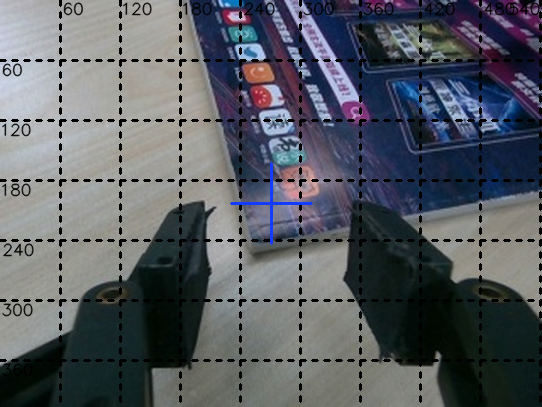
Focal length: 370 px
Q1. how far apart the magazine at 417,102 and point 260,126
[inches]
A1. 2.9 inches

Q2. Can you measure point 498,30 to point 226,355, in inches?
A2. 8.9 inches

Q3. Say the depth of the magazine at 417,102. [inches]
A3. 6.6 inches

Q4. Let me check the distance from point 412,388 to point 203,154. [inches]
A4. 4.3 inches

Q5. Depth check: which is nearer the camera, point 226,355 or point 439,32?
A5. point 226,355

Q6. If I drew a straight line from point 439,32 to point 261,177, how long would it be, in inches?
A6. 5.5 inches

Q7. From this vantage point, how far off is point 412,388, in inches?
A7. 4.4 inches

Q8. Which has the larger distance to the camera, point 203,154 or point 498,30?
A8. point 498,30

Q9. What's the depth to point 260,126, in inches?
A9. 6.0 inches

